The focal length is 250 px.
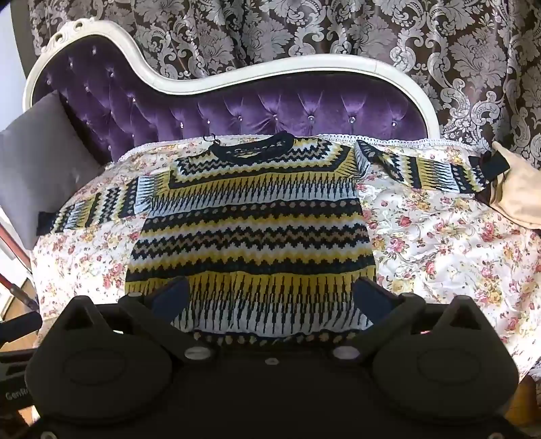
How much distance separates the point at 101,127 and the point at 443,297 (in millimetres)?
949

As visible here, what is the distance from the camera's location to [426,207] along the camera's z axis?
369mm

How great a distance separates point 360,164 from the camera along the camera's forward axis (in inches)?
16.67

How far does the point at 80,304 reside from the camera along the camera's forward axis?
7.0 cm

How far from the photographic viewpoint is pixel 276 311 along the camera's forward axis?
286 mm

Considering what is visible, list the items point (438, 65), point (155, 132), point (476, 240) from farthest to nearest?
point (155, 132), point (438, 65), point (476, 240)

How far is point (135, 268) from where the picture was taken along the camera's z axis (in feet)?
1.18

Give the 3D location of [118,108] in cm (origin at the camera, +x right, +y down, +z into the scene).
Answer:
(-47.8, -35.7, 61.5)

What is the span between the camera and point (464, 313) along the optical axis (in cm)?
6.7

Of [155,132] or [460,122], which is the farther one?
[155,132]

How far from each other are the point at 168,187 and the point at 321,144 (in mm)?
337

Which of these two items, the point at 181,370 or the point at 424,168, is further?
the point at 424,168

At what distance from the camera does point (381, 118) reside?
1.606 feet

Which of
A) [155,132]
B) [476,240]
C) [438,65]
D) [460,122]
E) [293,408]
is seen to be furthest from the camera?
[155,132]

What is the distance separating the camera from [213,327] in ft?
0.94

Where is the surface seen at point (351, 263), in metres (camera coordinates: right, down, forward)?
(0.100, 0.052, 0.313)

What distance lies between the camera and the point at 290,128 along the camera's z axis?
56.5cm

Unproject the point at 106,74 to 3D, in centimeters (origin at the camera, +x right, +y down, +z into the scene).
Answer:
(-50.8, -45.6, 54.3)

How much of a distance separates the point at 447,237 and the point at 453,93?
1.213ft

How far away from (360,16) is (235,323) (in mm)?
633

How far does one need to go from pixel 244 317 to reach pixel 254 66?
0.55m

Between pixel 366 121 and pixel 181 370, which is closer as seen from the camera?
pixel 181 370

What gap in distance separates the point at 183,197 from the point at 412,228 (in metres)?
0.40
